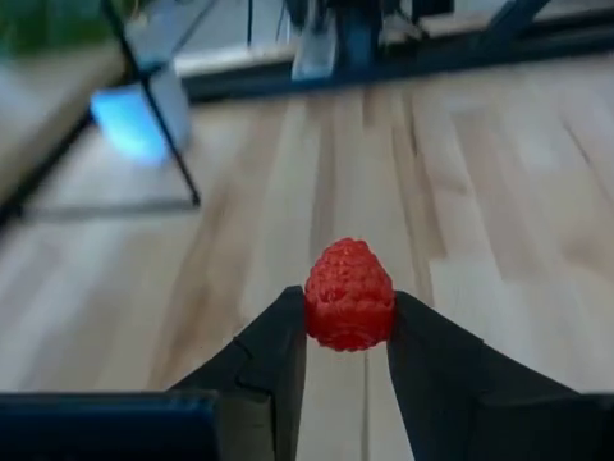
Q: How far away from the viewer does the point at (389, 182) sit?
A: 35.6 cm
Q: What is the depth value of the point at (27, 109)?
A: 23.0 cm
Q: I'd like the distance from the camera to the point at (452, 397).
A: 6.6 cm
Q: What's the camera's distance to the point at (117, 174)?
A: 44.7 cm
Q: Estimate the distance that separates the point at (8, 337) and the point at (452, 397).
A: 35.0 cm
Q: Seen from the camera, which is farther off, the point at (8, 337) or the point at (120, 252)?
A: The point at (120, 252)
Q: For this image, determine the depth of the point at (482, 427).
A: 5.7 cm
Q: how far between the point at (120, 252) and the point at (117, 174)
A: 13.0 cm
